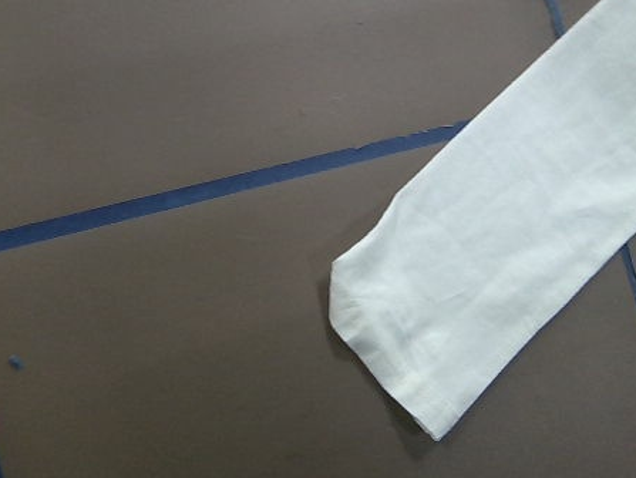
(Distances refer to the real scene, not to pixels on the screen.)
Straight-line distance, the spot at pixel column 225, row 3 to the spot at pixel column 225, row 256: 15.0 cm.
Straight-line distance, the spot at pixel column 438, row 235 to the spot at pixel column 161, row 376: 18.2 cm.
Straight-line distance, the spot at pixel column 453, row 49 to the spot at pixel column 33, row 215: 27.5 cm.
Measured from the camera, the spot at pixel column 225, row 256 is 36.7 cm away.
Of the spot at pixel column 632, row 379 and the spot at pixel column 33, row 215, the camera is farther from the spot at pixel column 632, row 379.
